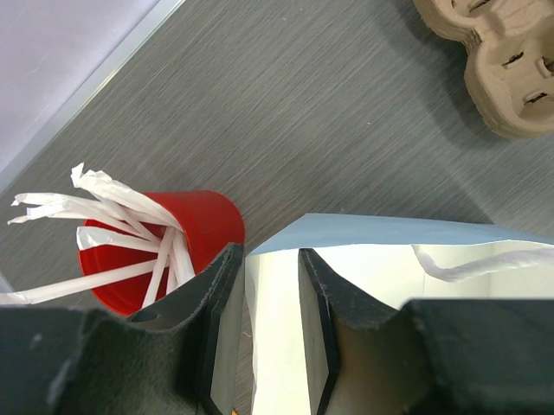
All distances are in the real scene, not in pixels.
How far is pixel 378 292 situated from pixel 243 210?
0.186 metres

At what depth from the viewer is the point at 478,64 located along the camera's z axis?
29.8cm

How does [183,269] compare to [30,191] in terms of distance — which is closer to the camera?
[183,269]

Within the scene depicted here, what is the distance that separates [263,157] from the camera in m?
0.410

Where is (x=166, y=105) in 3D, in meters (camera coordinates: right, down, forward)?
(-0.141, -0.132, 0.430)

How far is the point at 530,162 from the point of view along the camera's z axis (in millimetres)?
358

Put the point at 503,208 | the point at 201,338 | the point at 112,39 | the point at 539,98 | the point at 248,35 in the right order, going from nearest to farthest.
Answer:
the point at 201,338 < the point at 539,98 < the point at 503,208 < the point at 248,35 < the point at 112,39

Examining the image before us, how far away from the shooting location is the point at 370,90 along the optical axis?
38.3 centimetres

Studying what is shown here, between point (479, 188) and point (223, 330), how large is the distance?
37.0 cm

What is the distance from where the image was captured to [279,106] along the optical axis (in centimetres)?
40.3

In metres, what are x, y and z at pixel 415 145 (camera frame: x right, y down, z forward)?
(0.154, -0.071, 0.378)

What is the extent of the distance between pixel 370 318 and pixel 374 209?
33.3 cm

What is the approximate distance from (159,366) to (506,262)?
0.417 m

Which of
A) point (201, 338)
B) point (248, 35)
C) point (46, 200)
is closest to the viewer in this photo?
point (201, 338)

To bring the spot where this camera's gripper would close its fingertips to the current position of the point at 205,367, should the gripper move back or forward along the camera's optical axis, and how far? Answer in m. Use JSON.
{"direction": "back", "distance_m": 0.083}

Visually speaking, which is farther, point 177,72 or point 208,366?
point 177,72

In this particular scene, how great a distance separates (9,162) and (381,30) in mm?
531

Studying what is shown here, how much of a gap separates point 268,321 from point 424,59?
34.9cm

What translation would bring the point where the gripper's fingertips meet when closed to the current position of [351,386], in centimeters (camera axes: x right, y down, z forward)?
(1.6, 1.3, -9.0)

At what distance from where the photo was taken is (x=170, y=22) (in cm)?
42.3

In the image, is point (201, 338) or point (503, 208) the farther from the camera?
point (503, 208)

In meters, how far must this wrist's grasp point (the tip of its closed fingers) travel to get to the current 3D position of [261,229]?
0.267

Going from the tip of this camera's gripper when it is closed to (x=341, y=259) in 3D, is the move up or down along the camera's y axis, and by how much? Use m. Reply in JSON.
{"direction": "down", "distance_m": 0.040}

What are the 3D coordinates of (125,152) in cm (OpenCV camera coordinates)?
(-20.0, -7.5, 44.5)

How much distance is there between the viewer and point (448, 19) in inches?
11.92

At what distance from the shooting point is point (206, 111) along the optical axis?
420 millimetres

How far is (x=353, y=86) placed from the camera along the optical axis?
1.267ft
